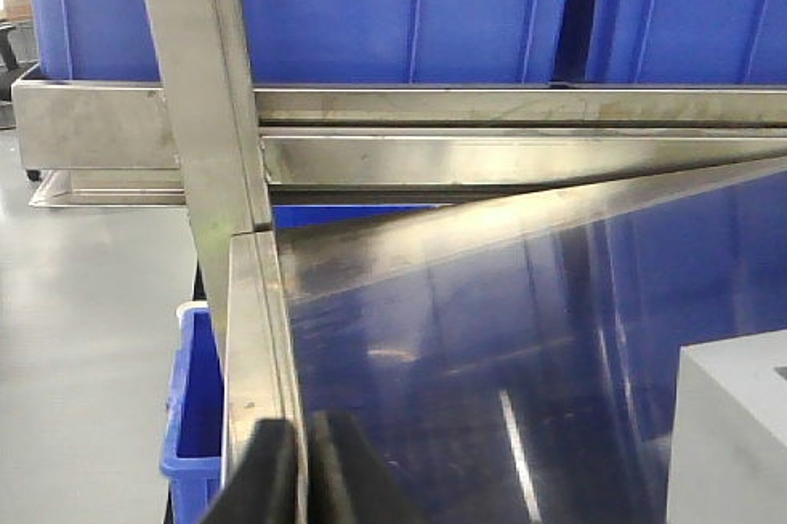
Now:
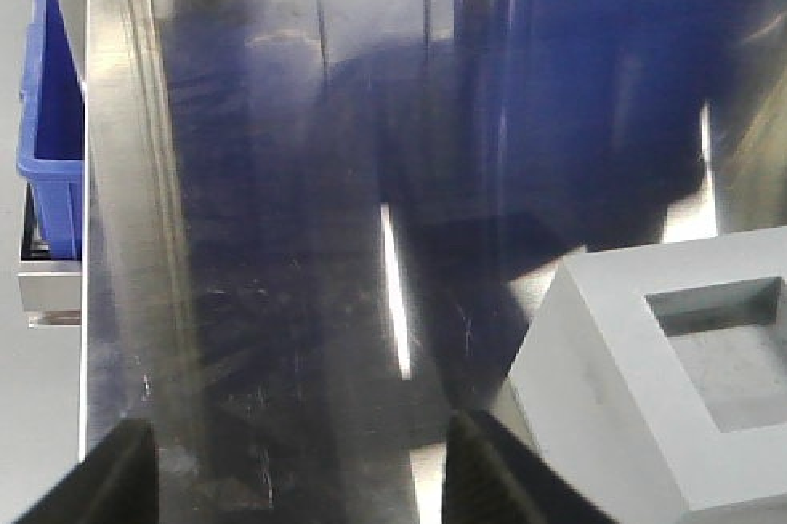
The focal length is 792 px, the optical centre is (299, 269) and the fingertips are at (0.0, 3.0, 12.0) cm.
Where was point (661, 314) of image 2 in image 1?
out of view
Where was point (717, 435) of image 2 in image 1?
out of view
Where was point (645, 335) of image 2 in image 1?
[784, 397]
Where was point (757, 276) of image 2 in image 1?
out of view
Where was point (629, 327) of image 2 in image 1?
[765, 391]
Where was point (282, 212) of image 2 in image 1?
[402, 402]
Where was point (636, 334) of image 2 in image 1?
[775, 397]
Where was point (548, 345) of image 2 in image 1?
[693, 449]
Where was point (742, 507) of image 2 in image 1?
out of view
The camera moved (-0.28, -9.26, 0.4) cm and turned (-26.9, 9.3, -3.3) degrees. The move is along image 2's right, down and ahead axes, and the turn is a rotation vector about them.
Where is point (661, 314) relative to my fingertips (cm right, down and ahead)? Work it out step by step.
Match in image 1: out of view, so can't triangulate
Depth ~ 26.1 cm
Right of the camera = (x - centre x) * depth / focal length = (661 - 299) * 26.1 / 792 = 11.9 cm
Down from the camera = (y - centre y) * depth / focal length = (314 - 269) * 26.1 / 792 = 1.5 cm
From the fingertips = (right, down, depth) - fingertips = (11.9, 1.5, 26.1) - (0.0, 3.0, 12.0) = (11.9, -1.5, 14.1) cm
Would closing now pinch that exact spot? no
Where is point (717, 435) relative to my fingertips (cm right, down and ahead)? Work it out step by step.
Match in image 1: out of view, so can't triangulate
Depth ~ 22.6 cm
Right of the camera = (x - centre x) * depth / focal length = (717 - 299) * 22.6 / 792 = 11.9 cm
Down from the camera = (y - centre y) * depth / focal length = (435 - 269) * 22.6 / 792 = 4.7 cm
From the fingertips = (right, down, depth) - fingertips = (11.9, 4.7, 22.6) - (0.0, 3.0, 12.0) = (11.9, 1.7, 10.6) cm
Would closing now pinch that exact spot? no
